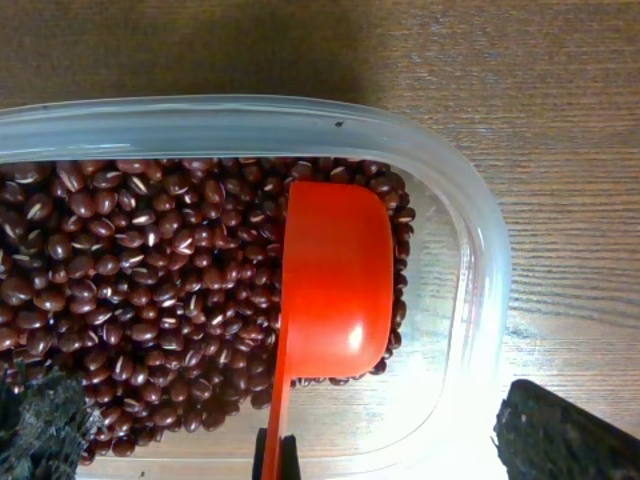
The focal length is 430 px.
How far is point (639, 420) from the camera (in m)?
0.217
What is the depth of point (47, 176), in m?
0.110
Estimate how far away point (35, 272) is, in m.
0.114
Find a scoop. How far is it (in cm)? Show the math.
Position in the image: (336, 258)
Opposite edges: (280, 329), (386, 340)
Apparent size = √((386 - 280)² + (340 - 329)²) = 107 px
Physical size ≈ 2.8 cm
Depth = focal length × physical size / apparent size = 430 × 2.8 / 107 = 11.3 cm
